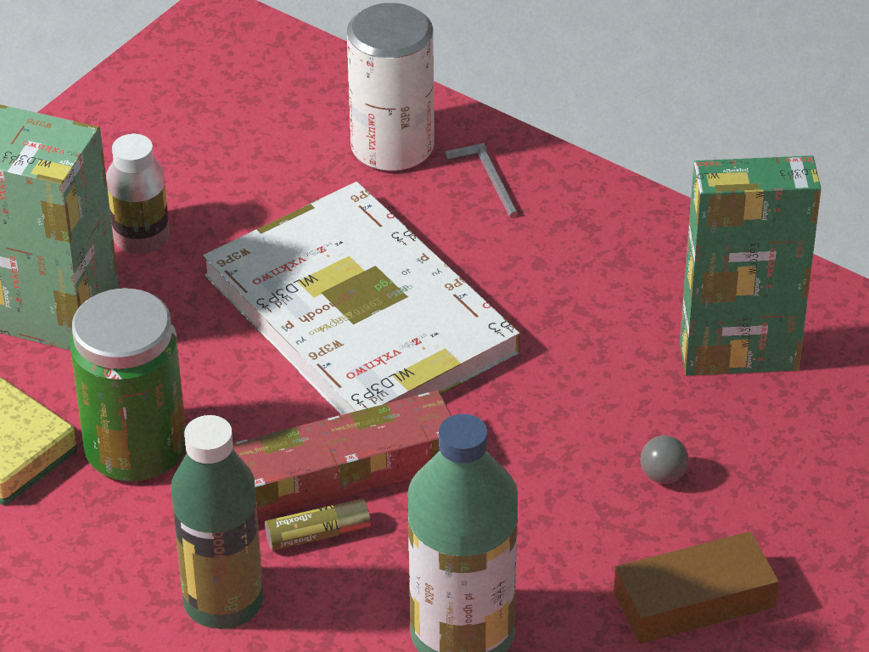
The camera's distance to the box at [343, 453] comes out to 1.92 meters.
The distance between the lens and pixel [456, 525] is 1.74 meters.
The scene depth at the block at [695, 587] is 1.85 meters.
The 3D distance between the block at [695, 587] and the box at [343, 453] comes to 0.26 meters.
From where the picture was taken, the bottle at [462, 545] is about 1.74 meters away.
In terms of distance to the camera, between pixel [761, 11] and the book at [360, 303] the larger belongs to pixel [761, 11].
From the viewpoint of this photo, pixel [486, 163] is 2.18 meters away.
